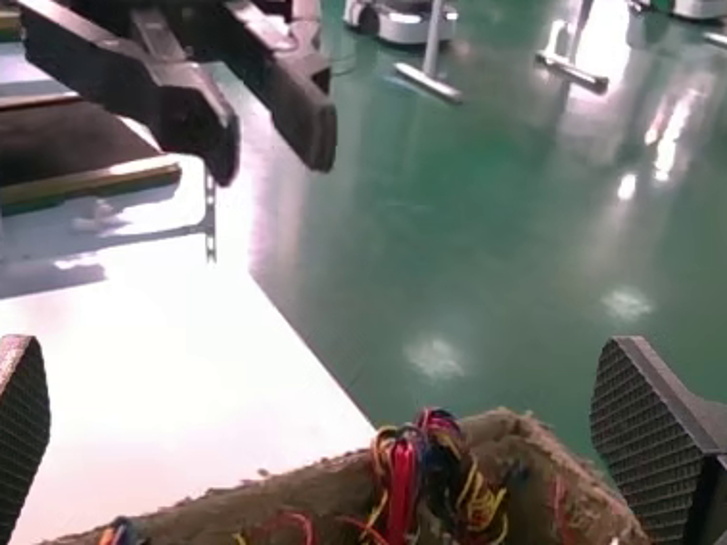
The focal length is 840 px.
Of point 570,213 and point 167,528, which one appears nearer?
point 167,528

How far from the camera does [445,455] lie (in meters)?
0.48

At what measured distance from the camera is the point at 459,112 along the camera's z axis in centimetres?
372.2

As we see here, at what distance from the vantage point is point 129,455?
0.83m

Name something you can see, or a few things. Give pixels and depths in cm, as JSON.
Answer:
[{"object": "white desk", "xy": [79, 394], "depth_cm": 90.4}]

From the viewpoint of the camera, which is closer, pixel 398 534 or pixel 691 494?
pixel 691 494

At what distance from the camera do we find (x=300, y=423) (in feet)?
2.93

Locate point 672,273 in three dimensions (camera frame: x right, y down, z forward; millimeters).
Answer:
(931, 7, 2682)

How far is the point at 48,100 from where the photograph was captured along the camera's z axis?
2187 mm

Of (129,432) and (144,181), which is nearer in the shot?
(129,432)

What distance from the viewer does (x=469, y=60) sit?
14.274 feet

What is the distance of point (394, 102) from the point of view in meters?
3.79

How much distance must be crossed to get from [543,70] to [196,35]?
414.5 centimetres

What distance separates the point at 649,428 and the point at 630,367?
0.01m

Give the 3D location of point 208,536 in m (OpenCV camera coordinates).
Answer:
(-0.082, 0.138, 0.426)

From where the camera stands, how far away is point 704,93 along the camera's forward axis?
4088 mm

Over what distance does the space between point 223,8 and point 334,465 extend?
25.4 cm

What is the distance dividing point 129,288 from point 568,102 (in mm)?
3162
